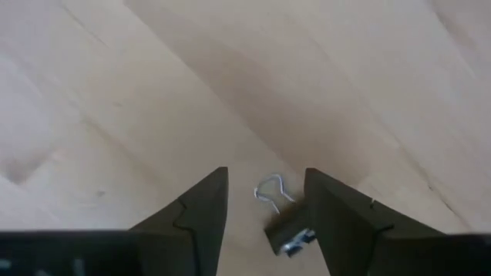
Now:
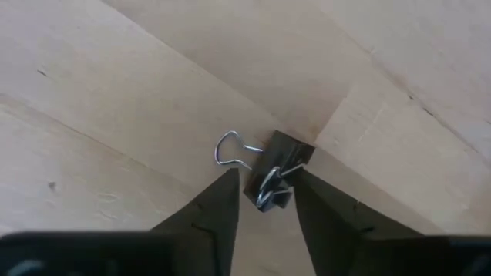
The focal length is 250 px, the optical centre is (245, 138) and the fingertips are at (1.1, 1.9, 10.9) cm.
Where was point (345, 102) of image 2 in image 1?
[367, 180]
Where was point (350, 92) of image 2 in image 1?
[374, 172]
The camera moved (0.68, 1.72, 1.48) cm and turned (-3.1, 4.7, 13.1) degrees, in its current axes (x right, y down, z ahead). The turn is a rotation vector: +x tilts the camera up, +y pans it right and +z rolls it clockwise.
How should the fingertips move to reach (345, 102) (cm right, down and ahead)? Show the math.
Same point in image 1: (367, 180)
Lens distortion: small
With the camera's turn undone = (367, 180) rotated by (3.1, -4.7, -13.1) degrees = (347, 140)
Disparity in y = 140 - 102 = 38 px
Pixels from centre = 140 - 138 = 2 px
Depth = (focal length · move down - pixels from centre · move ahead) / disparity = (250 · 1.72 - 2 · 1.48) / 38 = (430 - 2.96) / 38 = 427.04 / 38 = 11.2 cm
Right of the camera = (x - centre x) · depth / focal length = (345 - 245) · 11.2 / 250 = 4.5 cm
Down from the camera = (y - centre y) · depth / focal length = (102 - 138) · 11.2 / 250 = -1.6 cm
Offset = (right, down, depth) - fingertips = (4.5, -1.6, 11.2) - (1.1, 1.9, 10.9) = (3.4, -3.5, 0.3) cm
Would the fingertips close on that exact spot? no
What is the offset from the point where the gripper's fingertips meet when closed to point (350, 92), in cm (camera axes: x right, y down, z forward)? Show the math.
Same point in image 1: (374, 172)
Lens distortion: small
With the camera's turn undone = (374, 172) rotated by (3.1, -4.7, -13.1) degrees = (351, 131)
Disparity in y = 131 - 92 = 39 px
Pixels from centre = 131 - 138 = -7 px
Depth = (focal length · move down - pixels from centre · move ahead) / disparity = (250 · 1.72 - (-7) · 1.48) / 39 = (430 - (-10.36)) / 39 = 440.36 / 39 = 11.3 cm
Right of the camera = (x - centre x) · depth / focal length = (350 - 245) · 11.3 / 250 = 4.7 cm
Down from the camera = (y - centre y) · depth / focal length = (92 - 138) · 11.3 / 250 = -2.1 cm
Offset = (right, down, depth) - fingertips = (4.7, -2.1, 11.3) - (1.1, 1.9, 10.9) = (3.6, -4.0, 0.4) cm
Would the fingertips close on that exact spot? no
